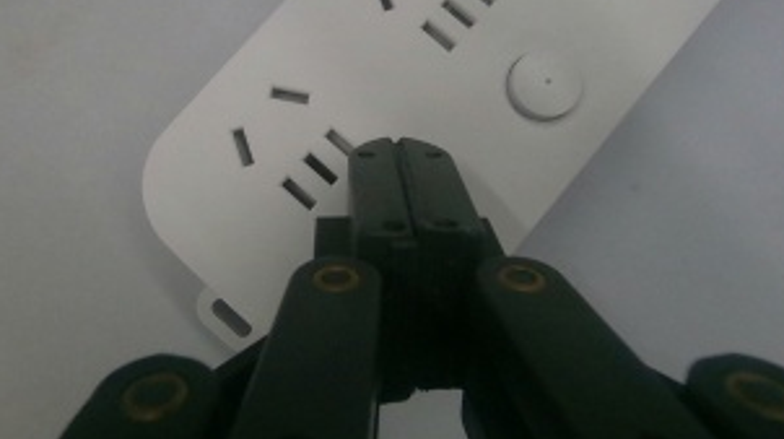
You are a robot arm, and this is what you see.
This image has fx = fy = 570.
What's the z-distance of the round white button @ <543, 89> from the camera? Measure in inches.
I'd say 4.4 in.
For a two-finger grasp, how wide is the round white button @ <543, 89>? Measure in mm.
I'd estimate 14 mm.
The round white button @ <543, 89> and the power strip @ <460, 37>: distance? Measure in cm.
1.9 cm
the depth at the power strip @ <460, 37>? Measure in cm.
About 11.4 cm from the camera.
